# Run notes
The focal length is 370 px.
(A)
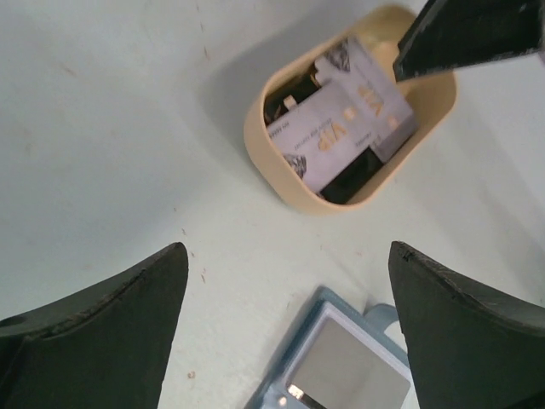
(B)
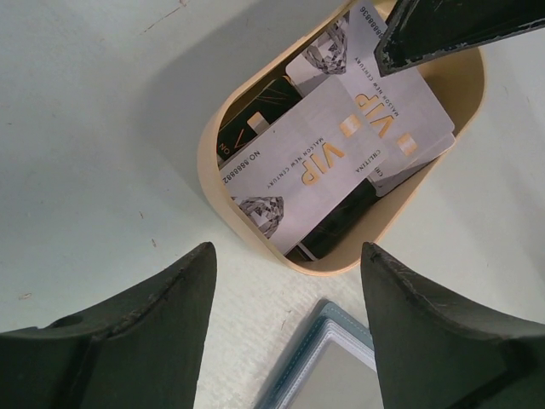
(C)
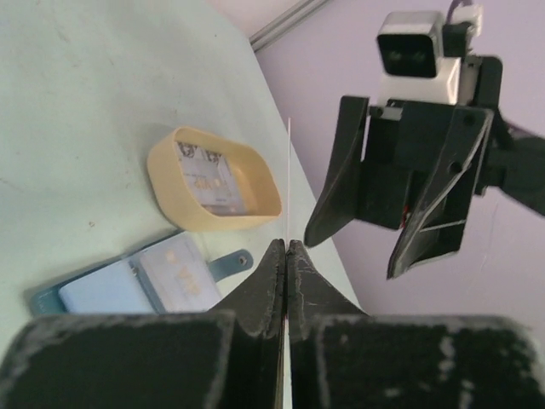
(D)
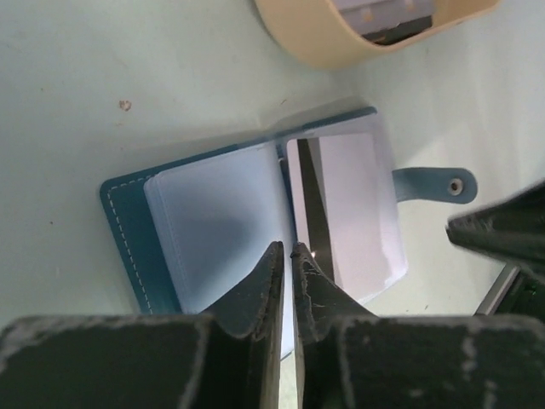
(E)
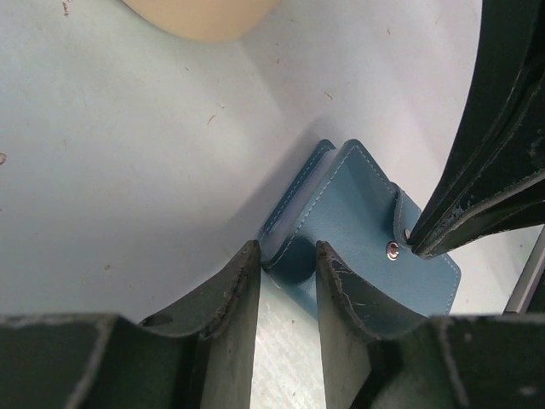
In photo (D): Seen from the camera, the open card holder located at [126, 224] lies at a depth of 0.128 metres.
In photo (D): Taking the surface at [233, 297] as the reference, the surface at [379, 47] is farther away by 0.059 metres.
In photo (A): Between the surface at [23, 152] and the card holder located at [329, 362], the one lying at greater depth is the card holder located at [329, 362].
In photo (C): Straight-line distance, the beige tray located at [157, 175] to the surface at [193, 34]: 0.350 metres.
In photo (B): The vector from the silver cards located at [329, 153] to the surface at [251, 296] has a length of 0.088 metres.
